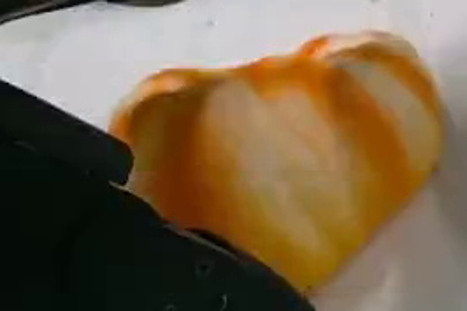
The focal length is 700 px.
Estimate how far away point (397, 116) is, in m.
0.183
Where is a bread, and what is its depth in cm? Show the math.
Pixel: (294, 151)
Edge pixels: (263, 58), (312, 286)
Size in the image = sqrt((312 - 263)^2 + (286 - 58)^2) = 233 px
Physical size: about 6.1 cm
Depth = focal length * physical size / size in the image = 700 * 6.1 / 233 = 18.3 cm
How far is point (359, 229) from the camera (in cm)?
17.7
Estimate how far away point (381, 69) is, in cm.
19.0
